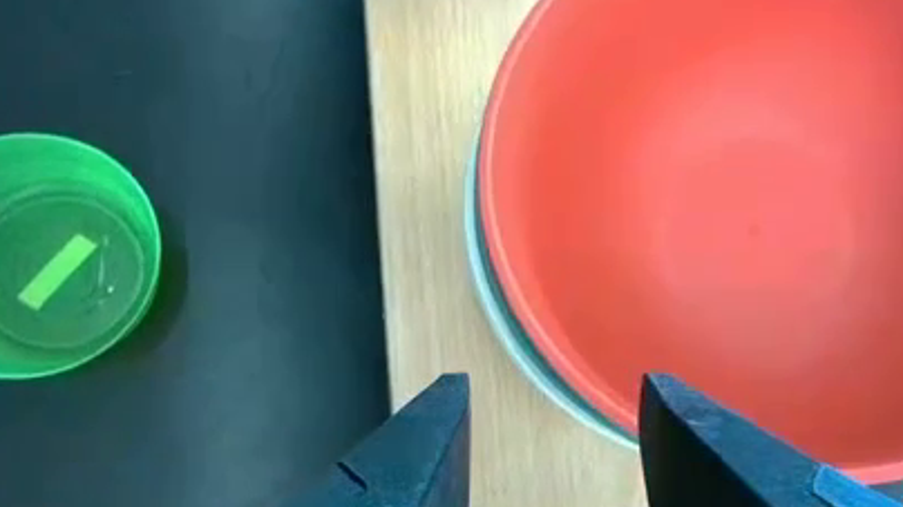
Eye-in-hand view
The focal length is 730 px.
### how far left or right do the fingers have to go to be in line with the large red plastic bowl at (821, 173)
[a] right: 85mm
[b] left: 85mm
a

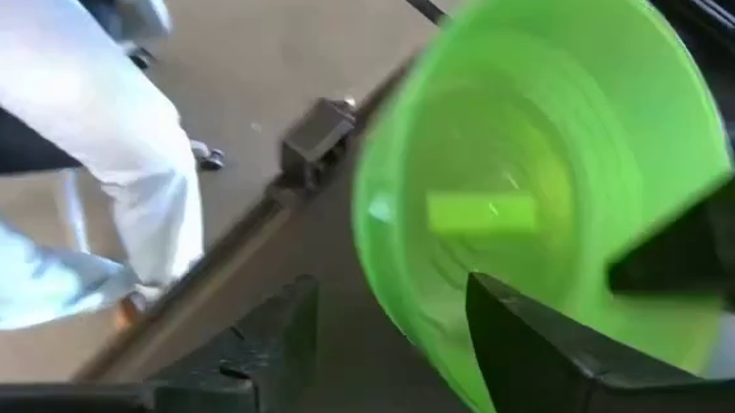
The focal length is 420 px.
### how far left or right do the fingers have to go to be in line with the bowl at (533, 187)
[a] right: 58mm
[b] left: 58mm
a

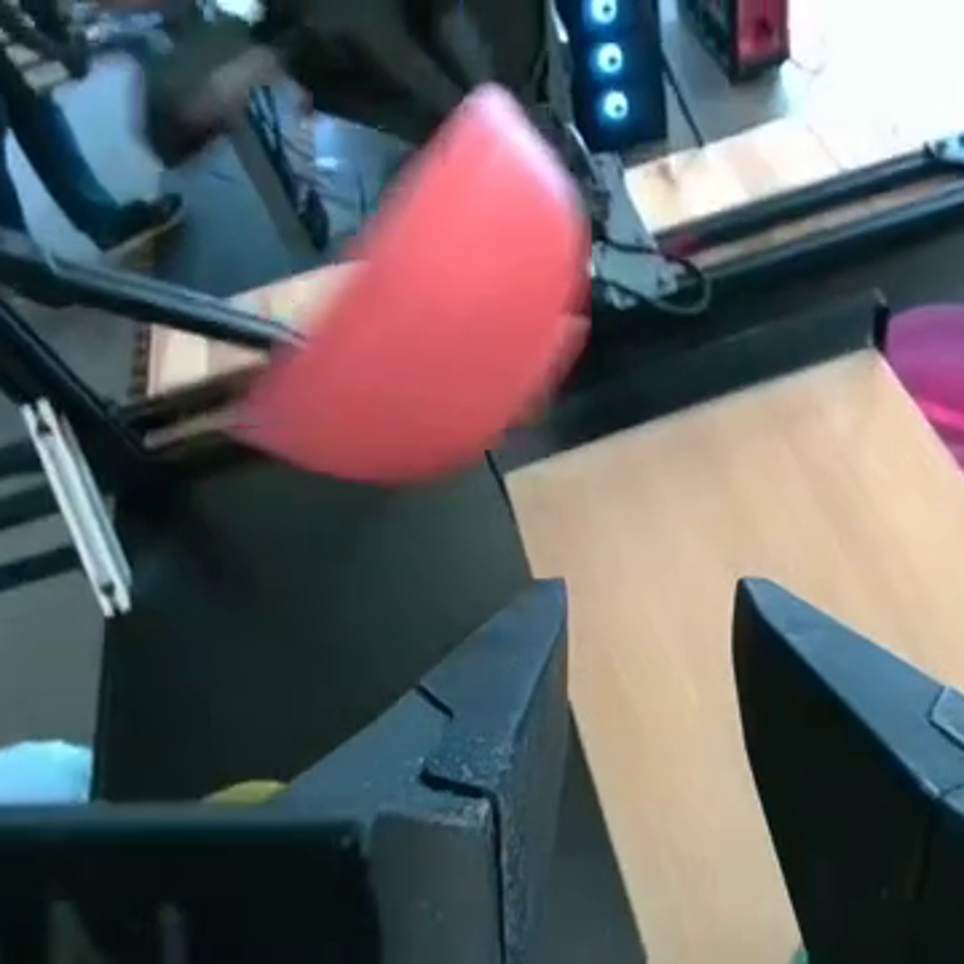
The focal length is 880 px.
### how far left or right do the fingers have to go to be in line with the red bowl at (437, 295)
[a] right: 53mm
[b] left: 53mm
b

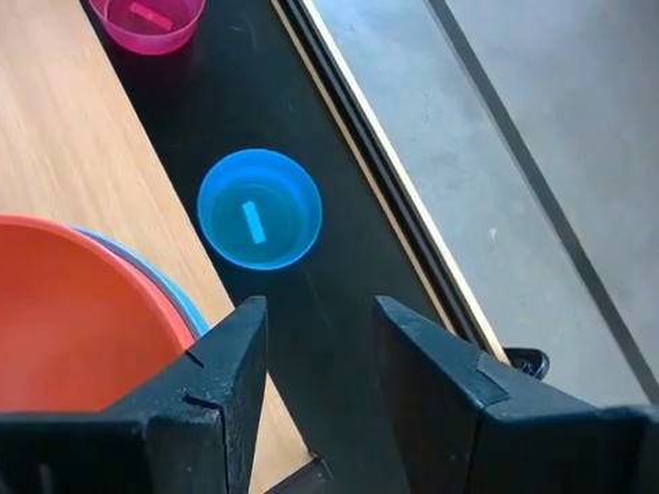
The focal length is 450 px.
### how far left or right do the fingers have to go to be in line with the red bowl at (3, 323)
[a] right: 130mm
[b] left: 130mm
b

